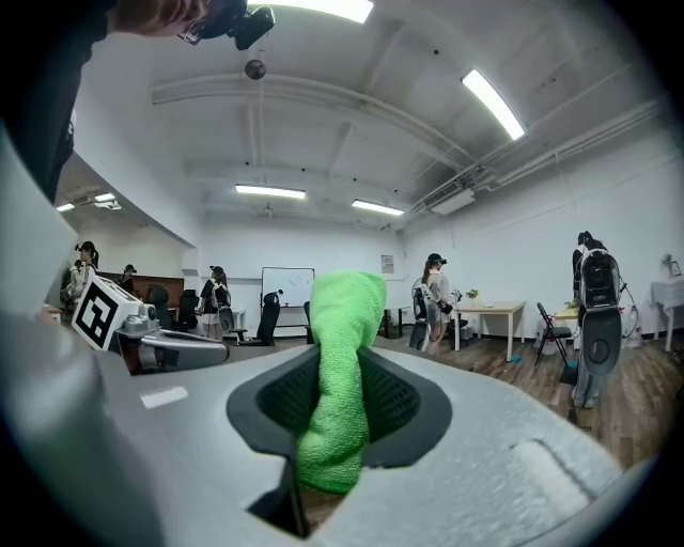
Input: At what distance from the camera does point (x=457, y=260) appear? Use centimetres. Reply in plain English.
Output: The depth of point (x=457, y=260) is 326.3 centimetres.
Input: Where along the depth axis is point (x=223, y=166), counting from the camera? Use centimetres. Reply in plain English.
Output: Point (x=223, y=166) has a depth from the camera of 229.6 centimetres.
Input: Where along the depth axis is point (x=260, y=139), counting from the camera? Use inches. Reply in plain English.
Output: Point (x=260, y=139) has a depth from the camera of 77.0 inches.
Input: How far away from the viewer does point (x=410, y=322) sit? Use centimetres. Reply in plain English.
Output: The distance between the lens and point (x=410, y=322) is 436.4 centimetres.
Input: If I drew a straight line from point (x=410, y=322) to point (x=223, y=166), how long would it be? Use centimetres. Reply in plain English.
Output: As the crow flies, point (x=410, y=322) to point (x=223, y=166) is 583.4 centimetres.
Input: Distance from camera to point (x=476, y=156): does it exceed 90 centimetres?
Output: Yes.
